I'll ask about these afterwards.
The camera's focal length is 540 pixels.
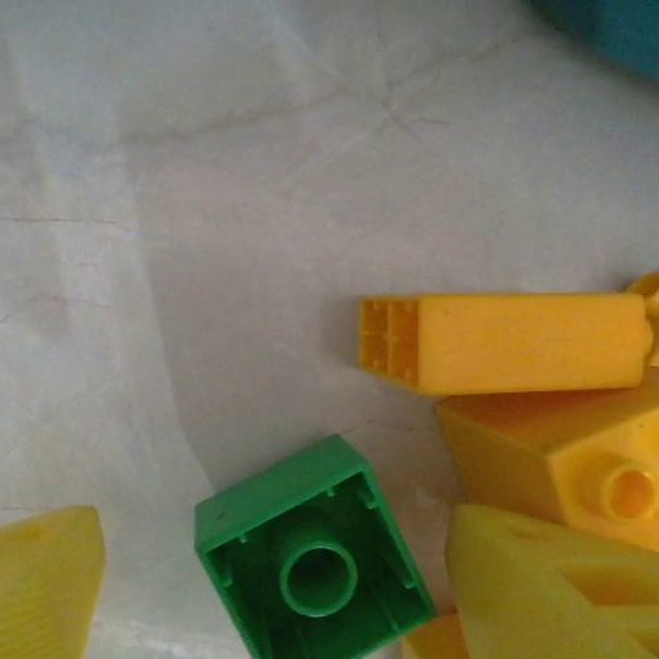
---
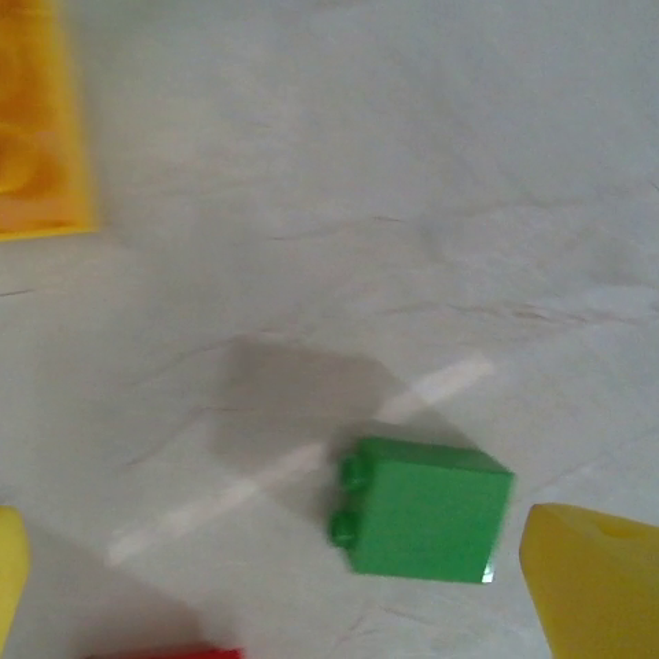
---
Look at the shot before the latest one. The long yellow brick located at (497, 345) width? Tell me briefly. It's about 1.5 cm across.
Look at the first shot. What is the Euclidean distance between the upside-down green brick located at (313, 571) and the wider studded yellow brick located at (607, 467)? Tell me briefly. It's about 5.2 cm.
